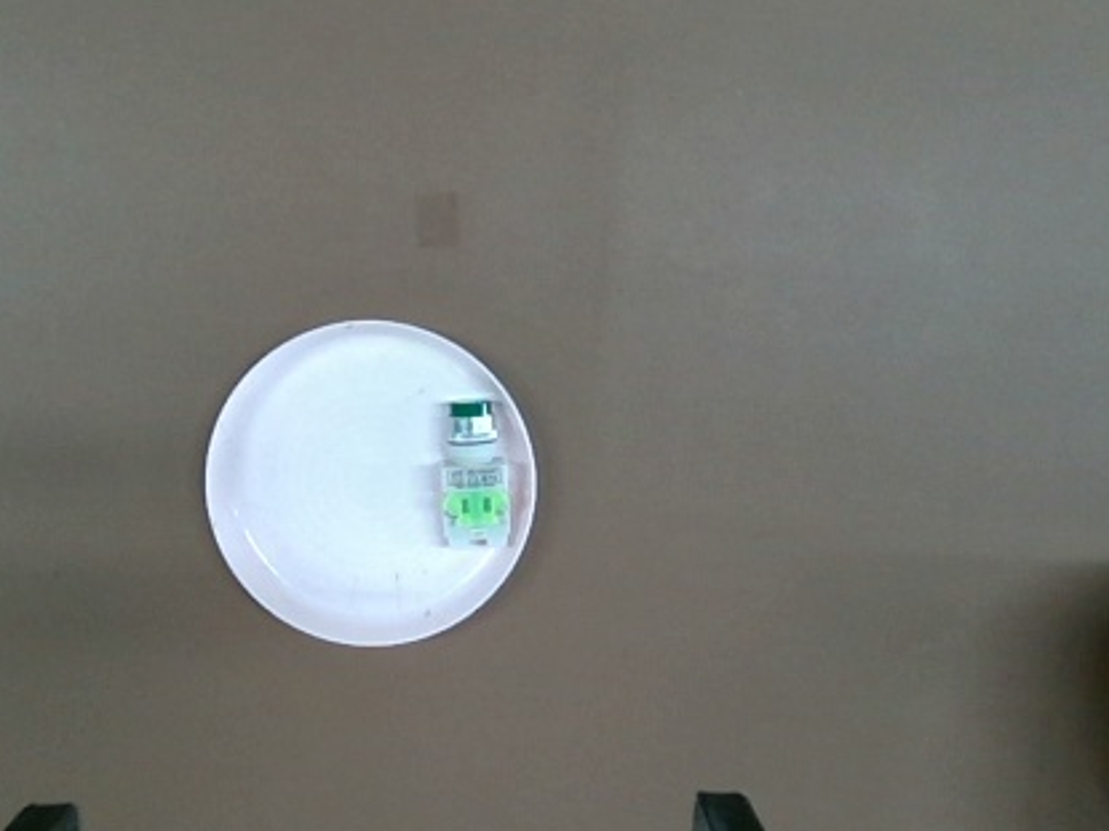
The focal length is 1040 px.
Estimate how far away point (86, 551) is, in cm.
60.3
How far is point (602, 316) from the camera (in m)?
0.589
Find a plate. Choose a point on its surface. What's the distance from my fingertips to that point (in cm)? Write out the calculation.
Where the fingertips would meet: pixel (395, 819), depth ≈ 16.4 cm
Plate: pixel (330, 431), depth ≈ 59.4 cm
Ahead = object depth − fingertip depth = 59.4 − 16.4 = 43.0 cm
Right of the fingertips ≈ -6.4 cm
Down from the fingertips ≈ -6.0 cm
Total distance = √(ahead² + right² + down²) = √(43.0² + (-6.4)² + (-6.0)²) = 43.9 cm
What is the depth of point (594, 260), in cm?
58.6
